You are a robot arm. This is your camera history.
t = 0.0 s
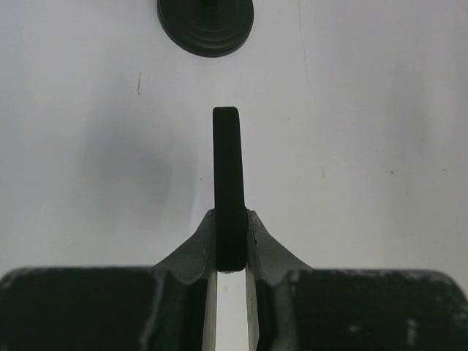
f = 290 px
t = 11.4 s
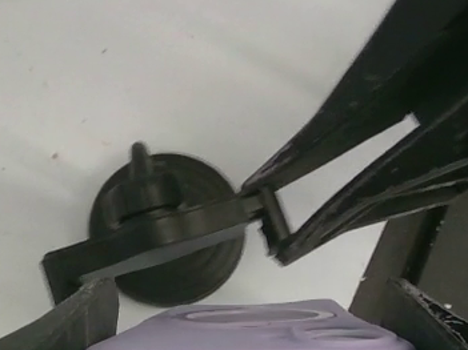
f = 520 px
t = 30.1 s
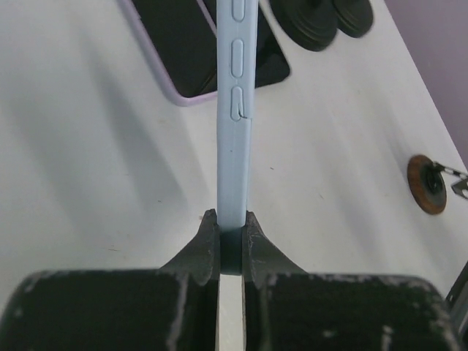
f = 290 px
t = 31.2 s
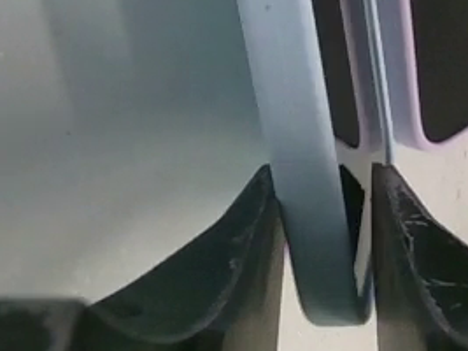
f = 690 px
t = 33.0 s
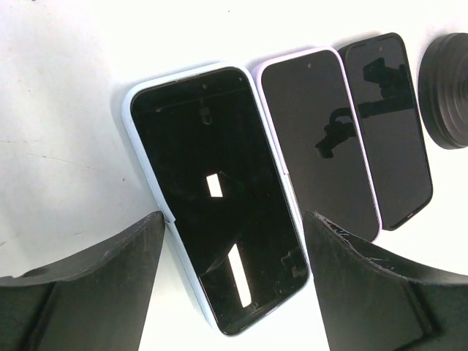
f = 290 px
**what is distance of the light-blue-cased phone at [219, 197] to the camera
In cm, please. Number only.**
15.6

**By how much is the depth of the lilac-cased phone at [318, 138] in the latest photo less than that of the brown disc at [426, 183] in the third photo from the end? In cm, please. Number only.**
22.4

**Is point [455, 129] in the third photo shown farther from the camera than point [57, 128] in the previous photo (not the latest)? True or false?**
true

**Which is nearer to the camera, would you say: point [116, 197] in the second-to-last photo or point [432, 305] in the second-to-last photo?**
point [432, 305] in the second-to-last photo

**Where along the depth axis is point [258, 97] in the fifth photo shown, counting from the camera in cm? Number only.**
16.6

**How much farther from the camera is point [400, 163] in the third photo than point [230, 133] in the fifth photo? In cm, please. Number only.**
25.5

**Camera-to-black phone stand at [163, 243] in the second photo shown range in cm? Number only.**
17.7

